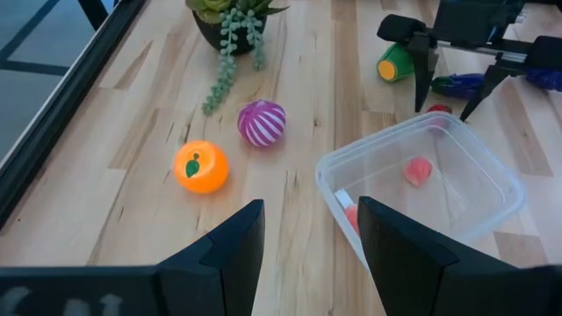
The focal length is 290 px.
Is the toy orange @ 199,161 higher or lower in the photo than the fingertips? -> Higher.
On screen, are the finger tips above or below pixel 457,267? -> Above.
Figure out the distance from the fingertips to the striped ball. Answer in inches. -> About 8.2 inches.
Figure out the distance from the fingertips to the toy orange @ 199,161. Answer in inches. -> About 7.3 inches.
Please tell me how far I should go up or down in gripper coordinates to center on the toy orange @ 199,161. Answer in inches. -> 1.5 inches down.
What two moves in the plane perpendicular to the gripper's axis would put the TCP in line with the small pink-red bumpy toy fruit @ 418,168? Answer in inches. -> 5.3 inches to the right, 2.2 inches down.
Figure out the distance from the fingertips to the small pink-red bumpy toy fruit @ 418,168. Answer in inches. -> About 9.4 inches.
